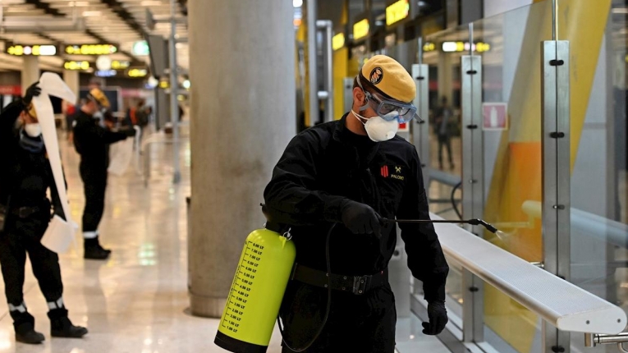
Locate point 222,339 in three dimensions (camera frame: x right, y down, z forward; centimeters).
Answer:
(-33, 59, 318)

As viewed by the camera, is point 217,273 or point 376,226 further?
point 217,273

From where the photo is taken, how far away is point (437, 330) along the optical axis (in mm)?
3254

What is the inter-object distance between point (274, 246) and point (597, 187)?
8.18 feet

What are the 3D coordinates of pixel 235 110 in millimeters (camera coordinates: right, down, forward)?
(-588, -493, 6582)

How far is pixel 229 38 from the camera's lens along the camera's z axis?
6574mm

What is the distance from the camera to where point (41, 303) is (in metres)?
7.32

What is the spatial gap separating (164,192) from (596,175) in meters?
12.6

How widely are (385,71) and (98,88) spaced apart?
23.6 feet

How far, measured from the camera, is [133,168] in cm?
2312

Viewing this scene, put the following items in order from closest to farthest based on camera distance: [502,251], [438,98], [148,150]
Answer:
[502,251] < [438,98] < [148,150]

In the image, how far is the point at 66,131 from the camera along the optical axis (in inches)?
1661

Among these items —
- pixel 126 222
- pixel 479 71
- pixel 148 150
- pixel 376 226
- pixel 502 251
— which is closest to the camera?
pixel 376 226

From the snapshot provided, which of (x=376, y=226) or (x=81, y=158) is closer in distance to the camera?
(x=376, y=226)

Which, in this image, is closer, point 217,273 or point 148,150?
point 217,273

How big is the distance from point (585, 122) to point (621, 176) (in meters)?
0.35

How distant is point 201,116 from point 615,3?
10.6ft

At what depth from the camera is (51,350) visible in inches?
233

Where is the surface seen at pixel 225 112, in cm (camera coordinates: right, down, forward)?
(-66, -48, 659)

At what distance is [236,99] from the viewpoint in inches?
259

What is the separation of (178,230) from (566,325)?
906 cm

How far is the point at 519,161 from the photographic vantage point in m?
5.55

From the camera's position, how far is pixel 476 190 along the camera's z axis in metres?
6.13
